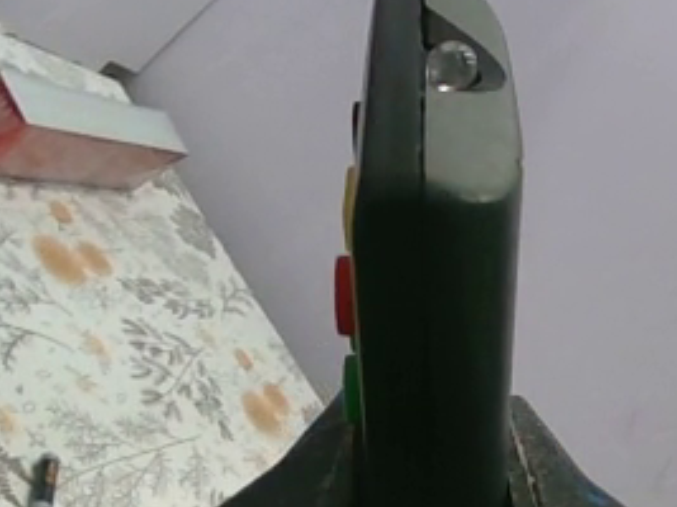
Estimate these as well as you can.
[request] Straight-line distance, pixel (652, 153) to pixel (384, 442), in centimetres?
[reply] Roughly 75.6cm.
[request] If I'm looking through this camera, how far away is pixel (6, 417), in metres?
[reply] The camera is 0.502m from pixel (6, 417).
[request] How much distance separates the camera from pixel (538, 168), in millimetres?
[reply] Around 829mm.
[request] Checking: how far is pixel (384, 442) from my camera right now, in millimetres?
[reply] Pixel (384, 442) sits about 85mm away.
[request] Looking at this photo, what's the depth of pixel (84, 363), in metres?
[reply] It's roughly 0.590m from the lens.
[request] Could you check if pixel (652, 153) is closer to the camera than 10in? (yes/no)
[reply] No
